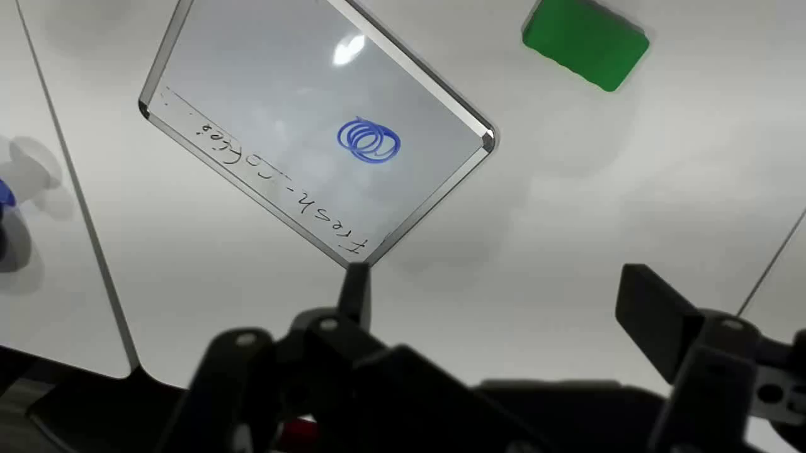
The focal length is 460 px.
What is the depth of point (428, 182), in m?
0.551
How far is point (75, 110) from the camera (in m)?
0.599
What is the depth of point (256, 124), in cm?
55.2
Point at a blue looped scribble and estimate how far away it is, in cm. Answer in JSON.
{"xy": [368, 139], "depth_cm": 53.6}
